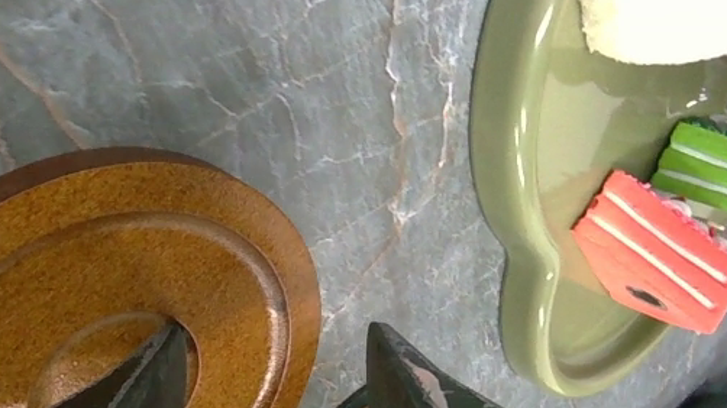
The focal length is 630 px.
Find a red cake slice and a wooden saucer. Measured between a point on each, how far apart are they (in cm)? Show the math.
Red cake slice: pixel (674, 275), depth: about 24.3 cm
Wooden saucer: pixel (110, 242), depth: about 12.5 cm
Gap across the image: about 18.8 cm
Depth gap = 24.3 - 12.5 = 11.8 cm
Total distance = sqrt(gap across the image^2 + depth gap^2) = sqrt(18.8^2 + 11.8^2) = 22.2 cm
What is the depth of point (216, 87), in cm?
13.4
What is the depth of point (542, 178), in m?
0.213
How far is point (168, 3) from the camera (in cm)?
12.1
